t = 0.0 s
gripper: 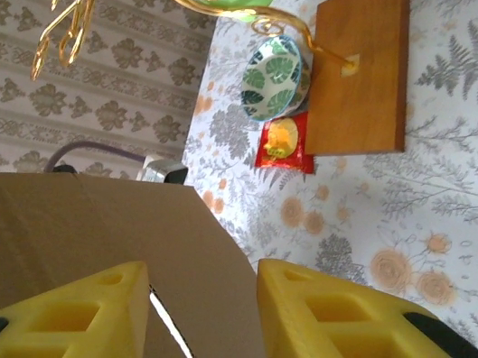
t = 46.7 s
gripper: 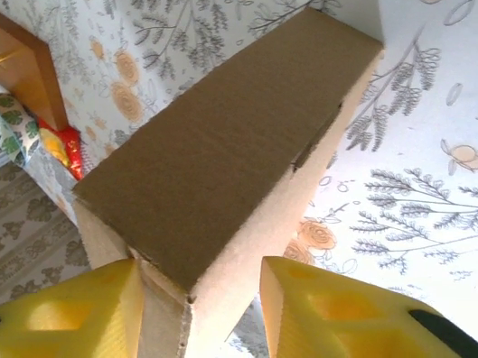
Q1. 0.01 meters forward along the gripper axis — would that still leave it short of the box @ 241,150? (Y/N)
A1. Y

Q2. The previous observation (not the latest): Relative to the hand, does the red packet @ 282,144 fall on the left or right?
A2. right

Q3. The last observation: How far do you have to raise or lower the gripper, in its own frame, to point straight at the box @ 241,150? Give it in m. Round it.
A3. up 0.03

